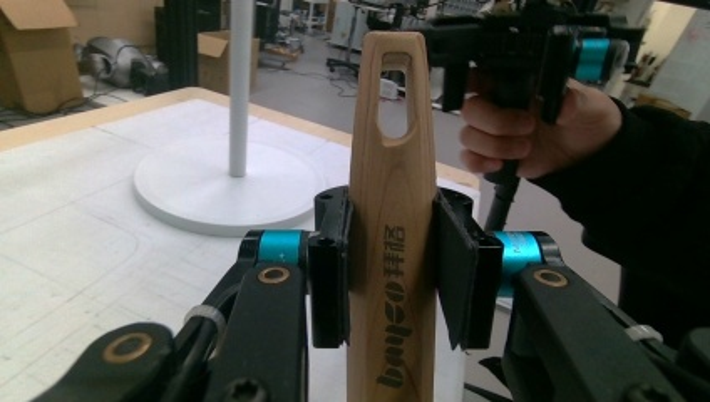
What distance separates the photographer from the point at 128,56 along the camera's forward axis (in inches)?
87.77

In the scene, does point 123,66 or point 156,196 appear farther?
point 123,66

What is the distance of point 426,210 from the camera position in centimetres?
8.3

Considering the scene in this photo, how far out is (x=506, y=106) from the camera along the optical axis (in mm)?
232

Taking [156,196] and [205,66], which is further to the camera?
[205,66]

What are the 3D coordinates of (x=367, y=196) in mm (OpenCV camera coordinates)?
(3, -1, 83)

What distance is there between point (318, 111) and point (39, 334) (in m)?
2.61

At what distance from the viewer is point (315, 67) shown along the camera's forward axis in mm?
3794

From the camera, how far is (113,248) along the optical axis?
0.989 feet

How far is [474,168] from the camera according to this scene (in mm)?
260

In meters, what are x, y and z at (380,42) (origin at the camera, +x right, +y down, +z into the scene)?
(0.006, -0.038, 0.086)

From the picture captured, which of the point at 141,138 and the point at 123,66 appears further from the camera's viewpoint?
the point at 123,66

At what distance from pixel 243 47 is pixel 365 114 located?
313 mm

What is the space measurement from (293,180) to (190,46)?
46.45 inches

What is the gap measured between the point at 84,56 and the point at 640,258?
273.9 cm

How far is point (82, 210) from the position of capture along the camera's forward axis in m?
0.33

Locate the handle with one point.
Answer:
[394,101]

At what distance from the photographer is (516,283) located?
7.0cm
